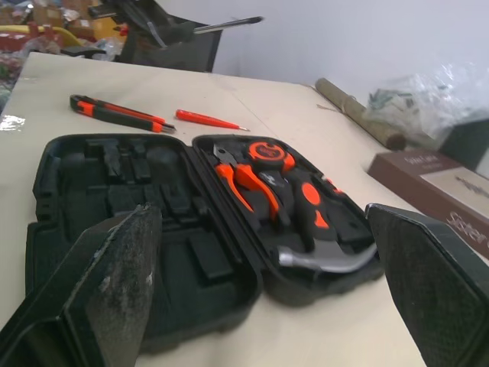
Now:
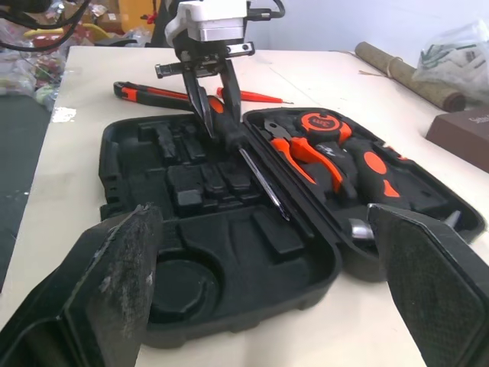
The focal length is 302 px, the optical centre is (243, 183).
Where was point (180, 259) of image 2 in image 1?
hidden
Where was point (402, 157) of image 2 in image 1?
[337, 190]
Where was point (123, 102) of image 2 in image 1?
[77, 116]
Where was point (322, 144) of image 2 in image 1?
[265, 173]
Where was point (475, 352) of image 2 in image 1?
on the gripper
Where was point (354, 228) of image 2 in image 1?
[281, 255]
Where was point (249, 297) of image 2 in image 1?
[169, 320]
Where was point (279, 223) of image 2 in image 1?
[212, 247]
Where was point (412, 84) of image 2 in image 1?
[362, 122]
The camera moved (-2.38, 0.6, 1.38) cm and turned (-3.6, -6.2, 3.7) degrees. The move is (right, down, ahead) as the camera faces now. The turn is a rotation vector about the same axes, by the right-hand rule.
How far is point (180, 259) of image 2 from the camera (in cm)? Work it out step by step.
Same point in image 1: hidden, so can't triangulate
Estimated depth ≈ 19.9 cm
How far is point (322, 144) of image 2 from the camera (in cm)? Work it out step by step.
Same point in image 1: (265, 173)
Lens distortion: small
Corrected for the turn = (265, 173) rotated by (3.6, 6.2, -3.7) degrees = (297, 151)
Parallax in x = 297 − 322 = -25 px
Pixels from centre = 297 − 243 = 54 px
Depth = (focal length × move right − pixels from centre × move ahead) / parallax = (302 × (-2.38) − 54 × 1.38) / (-25) = (-718.76 − 74.52) / (-25) = -793.28 / (-25) = 31.7 cm
